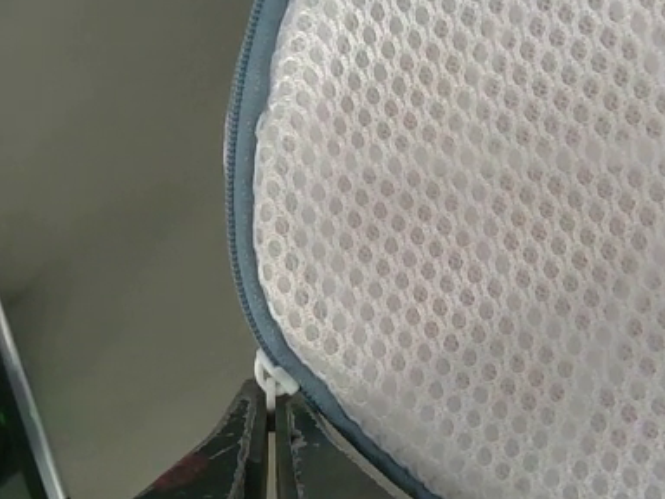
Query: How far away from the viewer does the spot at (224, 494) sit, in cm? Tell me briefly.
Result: The depth of the spot at (224, 494) is 8.1cm.
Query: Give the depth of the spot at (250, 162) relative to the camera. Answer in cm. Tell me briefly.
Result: The estimated depth of the spot at (250, 162) from the camera is 11.9cm.
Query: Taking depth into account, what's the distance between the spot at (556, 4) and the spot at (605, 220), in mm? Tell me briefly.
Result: The spot at (556, 4) and the spot at (605, 220) are 36mm apart.
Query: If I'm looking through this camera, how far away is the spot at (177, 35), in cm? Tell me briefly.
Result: From the viewpoint of this photo, the spot at (177, 35) is 31.7cm away.
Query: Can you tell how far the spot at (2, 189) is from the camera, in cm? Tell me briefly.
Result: The spot at (2, 189) lies at roughly 34.8cm from the camera.
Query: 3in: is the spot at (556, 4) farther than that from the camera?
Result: yes
